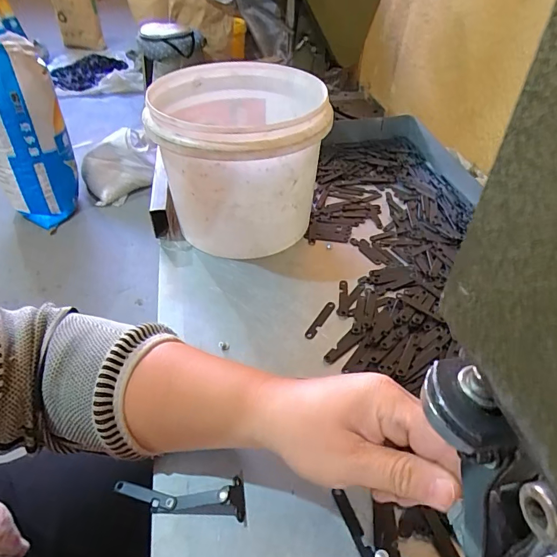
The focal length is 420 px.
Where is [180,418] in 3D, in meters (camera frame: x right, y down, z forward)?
(-0.064, 0.091, 0.275)

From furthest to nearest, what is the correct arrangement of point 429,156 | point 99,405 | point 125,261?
point 125,261
point 429,156
point 99,405

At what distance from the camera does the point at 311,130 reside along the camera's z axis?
392 millimetres

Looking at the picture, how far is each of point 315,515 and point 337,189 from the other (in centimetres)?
41.6

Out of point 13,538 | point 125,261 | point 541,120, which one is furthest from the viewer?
point 125,261

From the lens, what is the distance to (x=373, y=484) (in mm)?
217

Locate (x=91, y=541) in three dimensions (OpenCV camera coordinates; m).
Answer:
(-0.215, 0.303, 0.487)

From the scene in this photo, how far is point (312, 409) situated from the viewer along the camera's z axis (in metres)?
0.233

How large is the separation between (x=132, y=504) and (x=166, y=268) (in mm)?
294

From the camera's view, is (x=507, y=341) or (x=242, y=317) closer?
(x=507, y=341)

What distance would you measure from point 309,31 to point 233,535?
2325 millimetres

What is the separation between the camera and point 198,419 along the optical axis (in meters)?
0.271

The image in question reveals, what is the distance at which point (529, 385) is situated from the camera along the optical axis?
0.074m

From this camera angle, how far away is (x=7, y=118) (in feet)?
4.976

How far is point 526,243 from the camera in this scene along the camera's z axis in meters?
0.070

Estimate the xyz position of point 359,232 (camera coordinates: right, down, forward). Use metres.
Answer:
(0.098, -0.055, 0.509)

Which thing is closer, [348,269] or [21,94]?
[348,269]

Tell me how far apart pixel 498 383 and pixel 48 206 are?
2044mm

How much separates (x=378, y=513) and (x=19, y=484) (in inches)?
16.88

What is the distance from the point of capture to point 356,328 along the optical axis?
396 millimetres

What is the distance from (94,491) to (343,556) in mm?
369

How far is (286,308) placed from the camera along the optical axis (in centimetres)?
41.7

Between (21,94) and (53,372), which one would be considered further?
(21,94)
